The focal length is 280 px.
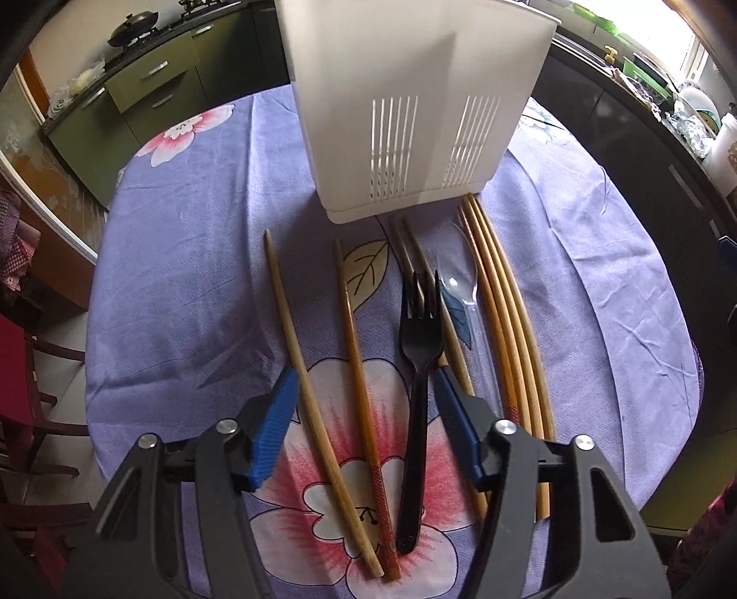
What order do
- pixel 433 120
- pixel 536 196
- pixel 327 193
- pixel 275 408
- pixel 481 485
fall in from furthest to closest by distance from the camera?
pixel 536 196 > pixel 327 193 > pixel 433 120 > pixel 275 408 > pixel 481 485

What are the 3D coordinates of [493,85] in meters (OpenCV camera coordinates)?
(0.067, -0.114, 0.105)

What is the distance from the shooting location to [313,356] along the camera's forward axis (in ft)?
0.52

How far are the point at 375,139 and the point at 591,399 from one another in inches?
8.55

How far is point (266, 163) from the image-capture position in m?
0.22

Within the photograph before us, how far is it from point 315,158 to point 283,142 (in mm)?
136

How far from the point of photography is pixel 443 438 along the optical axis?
14.2 centimetres

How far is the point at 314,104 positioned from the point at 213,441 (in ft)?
0.44

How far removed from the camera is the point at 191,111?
1115 millimetres

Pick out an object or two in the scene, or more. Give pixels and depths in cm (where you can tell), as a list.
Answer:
- purple floral cloth (184, 277): 18.0 cm
- clear plastic spoon (456, 277)
- white slotted utensil holder (406, 115): 11.8 cm
- black plastic fork (419, 369): 15.1 cm

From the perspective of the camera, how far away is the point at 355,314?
0.553ft

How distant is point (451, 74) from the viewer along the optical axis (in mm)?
97

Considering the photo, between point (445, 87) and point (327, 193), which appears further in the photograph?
point (327, 193)

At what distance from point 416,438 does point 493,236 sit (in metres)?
0.15

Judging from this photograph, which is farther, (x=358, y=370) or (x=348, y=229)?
(x=348, y=229)

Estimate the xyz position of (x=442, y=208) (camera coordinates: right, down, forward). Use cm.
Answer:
(5.7, -7.0, 19.9)

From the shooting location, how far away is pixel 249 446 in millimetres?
70

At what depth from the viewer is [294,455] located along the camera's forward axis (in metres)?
0.14
